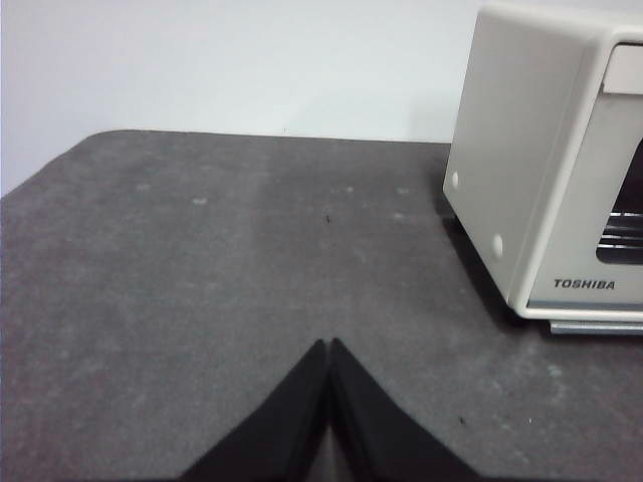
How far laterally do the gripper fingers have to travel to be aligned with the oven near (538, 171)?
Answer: Right 12.7 centimetres.
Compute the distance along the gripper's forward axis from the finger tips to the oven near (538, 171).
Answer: ~17.4 centimetres.
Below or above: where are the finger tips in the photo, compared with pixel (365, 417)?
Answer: Above.
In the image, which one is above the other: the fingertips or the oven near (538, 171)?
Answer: The oven near (538, 171).
